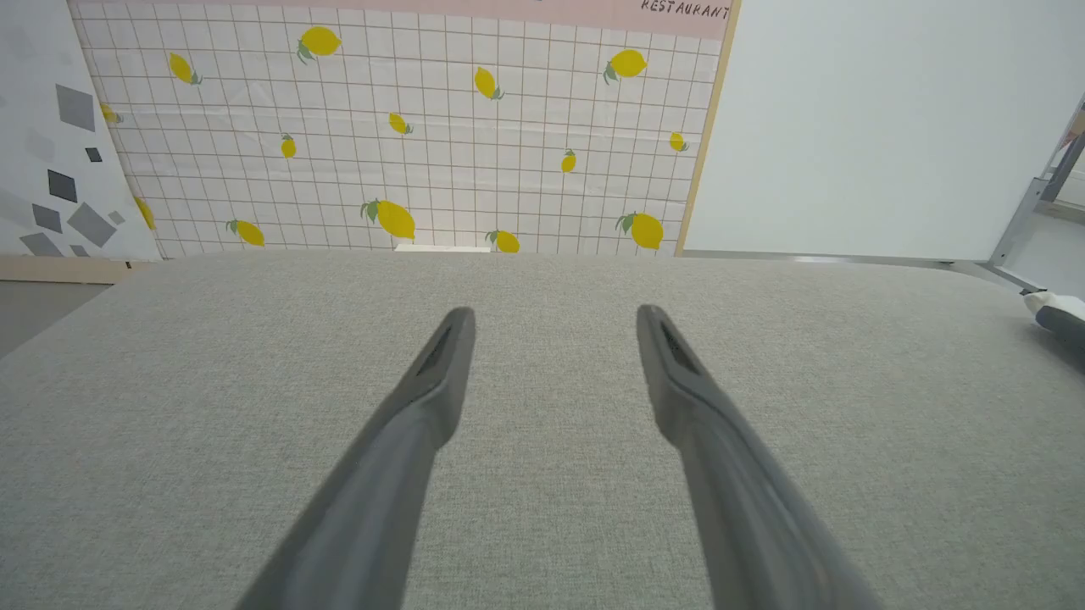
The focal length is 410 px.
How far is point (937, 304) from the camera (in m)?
0.433
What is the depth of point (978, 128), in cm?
106.2
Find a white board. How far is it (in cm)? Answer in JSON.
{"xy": [898, 102], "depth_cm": 102.1}
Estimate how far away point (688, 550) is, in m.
0.198
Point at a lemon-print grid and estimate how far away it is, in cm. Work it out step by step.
Pixel: (469, 170)
Edge pixels: (113, 129), (700, 139)
Size in pixels = √((700 - 113)² + (139 - 129)²) = 587 px
Real size ≈ 126.7 cm
Depth = focal length × real size / size in pixels = 410 × 126.7 / 587 = 88.5 cm
